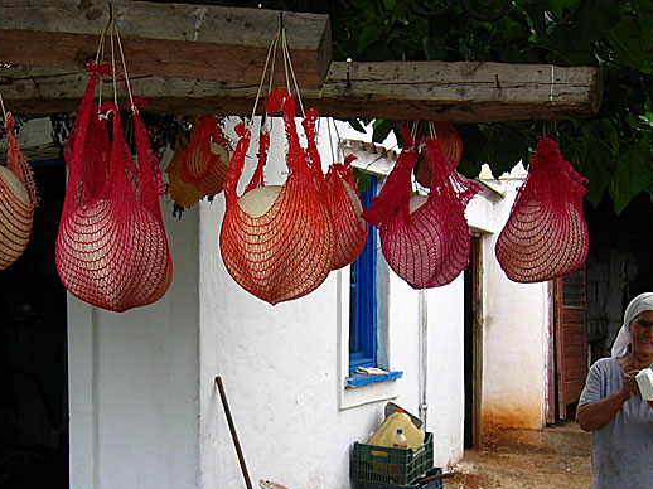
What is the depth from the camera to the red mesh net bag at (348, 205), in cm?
269.5
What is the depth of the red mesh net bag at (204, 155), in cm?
337.7
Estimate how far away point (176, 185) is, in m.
3.55
